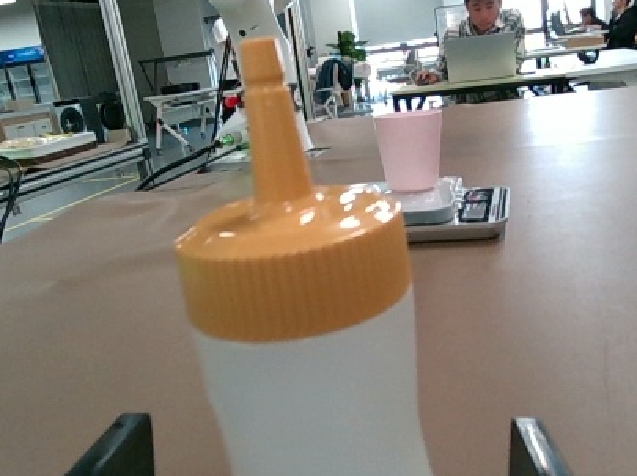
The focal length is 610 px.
Find the gripper-frame vertical offset from the pointing axis to the bottle near (307, 358). I need it in centimeters. Tell me briefly. 3.4 cm up in the tool frame.
I need to line up with the bottle near (307, 358). How far sideways? I need it in centimeters. Tell me briefly. For the bottle near (307, 358): 0.3 cm left.
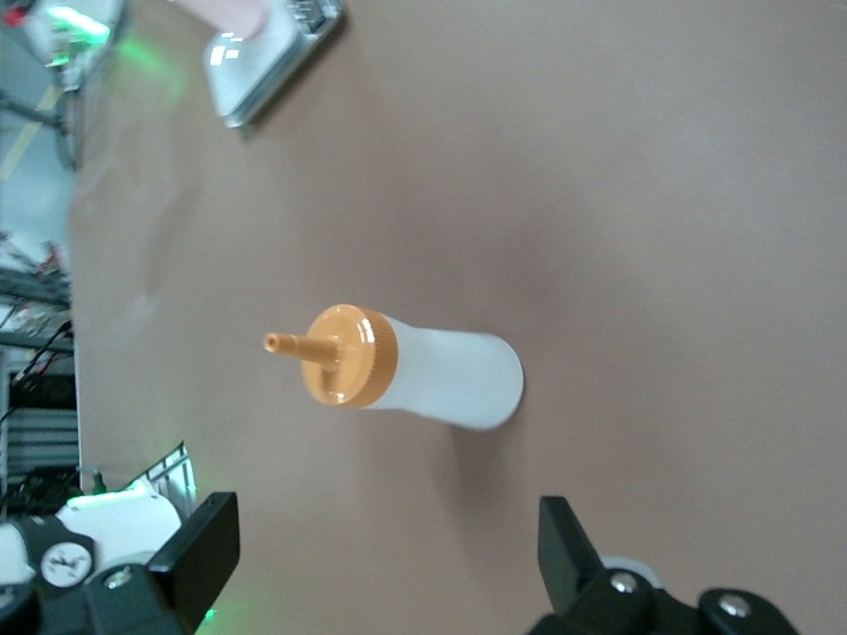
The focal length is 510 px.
Find the gripper-frame vertical offset from the pointing axis to the bottle near (368, 360). I need it in centimeters. Tell me briefly. 3.0 cm up in the tool frame.
I need to line up with the bottle near (368, 360). How far sideways? I need it in centimeters. Tell me briefly. For the bottle near (368, 360): 1.7 cm left.
